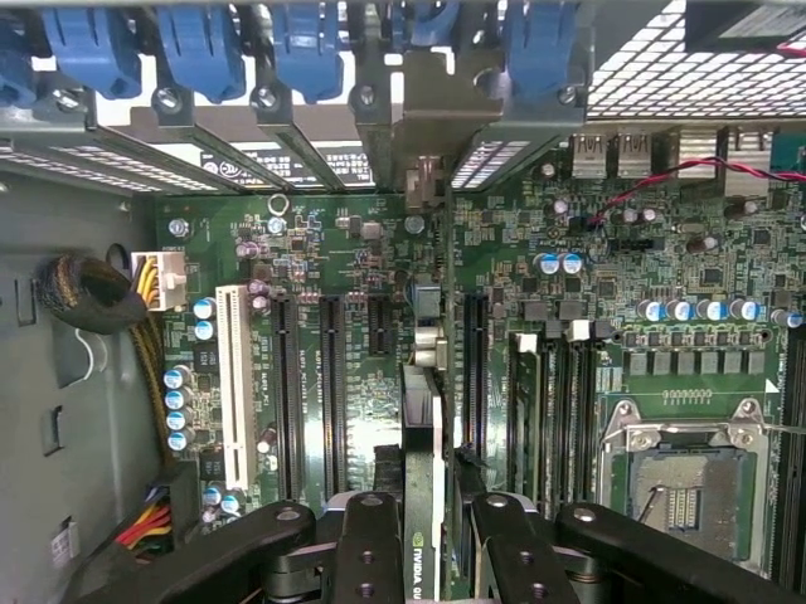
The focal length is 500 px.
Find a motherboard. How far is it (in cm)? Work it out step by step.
Pixel: (611, 371)
Opposite edges: (165, 329), (787, 379)
Size in pixels = √((787 − 165)² + (379 − 329)²) = 624 px
Physical size ≈ 27.4 cm
Distance = focal length × physical size ÷ size in pixels = 500 × 27.4 ÷ 624 = 22.0 cm
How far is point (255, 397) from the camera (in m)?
0.214
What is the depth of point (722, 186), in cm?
18.3
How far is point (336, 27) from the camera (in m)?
0.087
